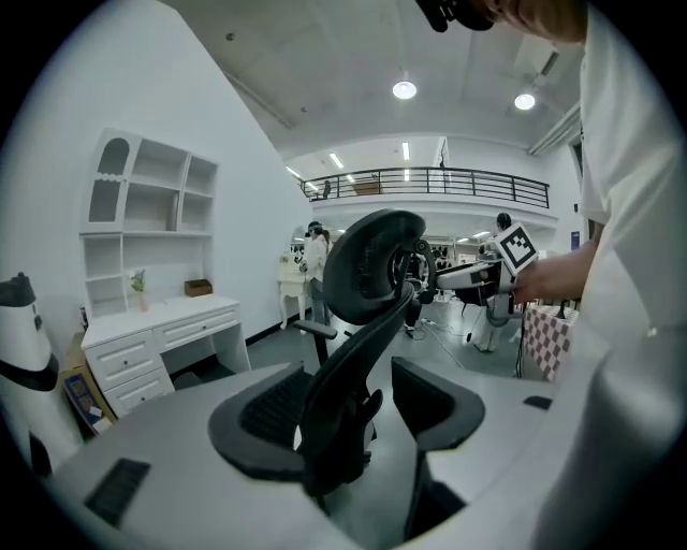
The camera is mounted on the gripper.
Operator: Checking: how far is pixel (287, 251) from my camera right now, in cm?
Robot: Pixel (287, 251) sits about 240 centimeters away.
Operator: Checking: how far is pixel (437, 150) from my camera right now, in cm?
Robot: Pixel (437, 150) sits about 477 centimeters away.
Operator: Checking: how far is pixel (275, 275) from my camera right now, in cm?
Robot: Pixel (275, 275) sits about 220 centimeters away.
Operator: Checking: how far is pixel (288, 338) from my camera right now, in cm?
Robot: Pixel (288, 338) sits about 207 centimeters away.
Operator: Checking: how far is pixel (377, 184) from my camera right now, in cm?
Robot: Pixel (377, 184) sits about 446 centimeters away.
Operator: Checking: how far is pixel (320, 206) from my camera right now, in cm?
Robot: Pixel (320, 206) sits about 493 centimeters away.
